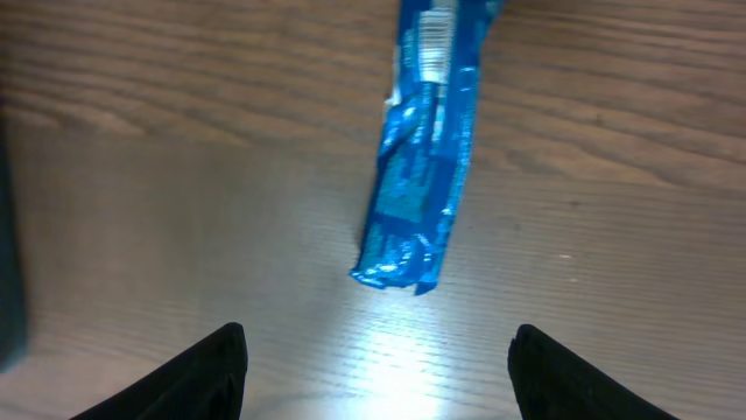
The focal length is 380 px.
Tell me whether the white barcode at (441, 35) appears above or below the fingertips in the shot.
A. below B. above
B. above
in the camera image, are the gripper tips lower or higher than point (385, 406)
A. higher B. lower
A. higher
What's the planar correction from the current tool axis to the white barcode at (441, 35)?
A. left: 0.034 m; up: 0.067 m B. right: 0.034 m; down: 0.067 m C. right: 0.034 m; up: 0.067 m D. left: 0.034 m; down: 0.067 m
C. right: 0.034 m; up: 0.067 m
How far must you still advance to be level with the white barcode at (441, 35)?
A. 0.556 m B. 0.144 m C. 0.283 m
B. 0.144 m
